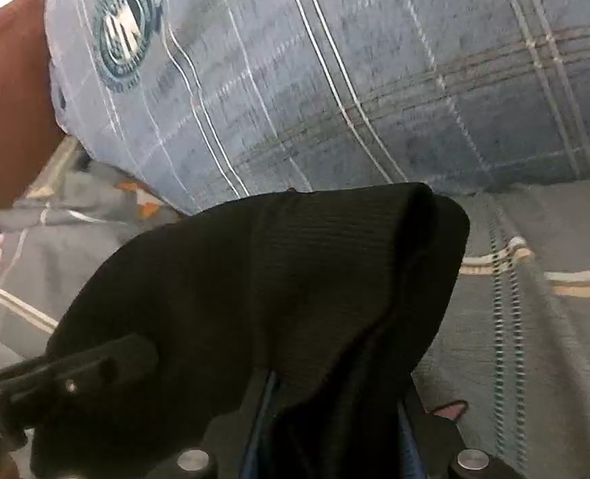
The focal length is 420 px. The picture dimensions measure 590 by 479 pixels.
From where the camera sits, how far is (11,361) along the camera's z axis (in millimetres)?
374

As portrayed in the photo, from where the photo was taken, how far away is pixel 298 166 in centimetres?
38.5

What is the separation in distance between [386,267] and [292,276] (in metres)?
0.03

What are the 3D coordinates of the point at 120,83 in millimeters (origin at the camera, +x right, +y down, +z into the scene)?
(-218, -196, 463)

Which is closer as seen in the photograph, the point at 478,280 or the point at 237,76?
the point at 478,280

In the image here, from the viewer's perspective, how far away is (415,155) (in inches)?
12.84

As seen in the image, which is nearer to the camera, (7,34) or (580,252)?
(580,252)

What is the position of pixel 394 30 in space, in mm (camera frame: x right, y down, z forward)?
(70, -156, 277)

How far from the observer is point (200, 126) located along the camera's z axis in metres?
0.42

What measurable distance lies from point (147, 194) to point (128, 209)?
3.3 cm

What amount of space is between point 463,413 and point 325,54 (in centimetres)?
27.8

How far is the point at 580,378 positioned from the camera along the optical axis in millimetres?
148

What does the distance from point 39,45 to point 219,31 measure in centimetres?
54.0

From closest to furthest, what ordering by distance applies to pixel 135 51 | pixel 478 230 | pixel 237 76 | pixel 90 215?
pixel 478 230 → pixel 237 76 → pixel 135 51 → pixel 90 215

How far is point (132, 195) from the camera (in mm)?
503

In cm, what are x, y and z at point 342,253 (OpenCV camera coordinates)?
(1.3, 0.4, 11.3)

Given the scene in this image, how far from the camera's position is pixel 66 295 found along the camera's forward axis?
0.44 metres

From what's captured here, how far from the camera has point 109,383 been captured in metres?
0.15

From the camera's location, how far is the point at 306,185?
0.39m

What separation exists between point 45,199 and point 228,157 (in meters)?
0.30

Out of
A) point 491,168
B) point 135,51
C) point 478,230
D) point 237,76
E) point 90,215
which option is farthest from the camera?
point 90,215

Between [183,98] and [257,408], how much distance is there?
0.39 m

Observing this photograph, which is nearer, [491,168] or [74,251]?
[491,168]
